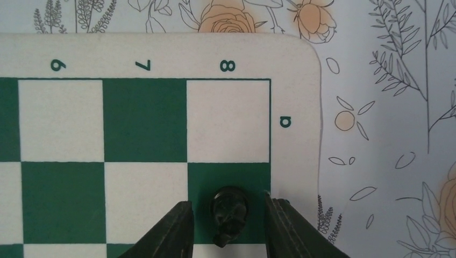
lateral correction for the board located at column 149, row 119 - Left
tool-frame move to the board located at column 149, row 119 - Left by 0.038 m; up by 0.032 m; forward by 0.022 m
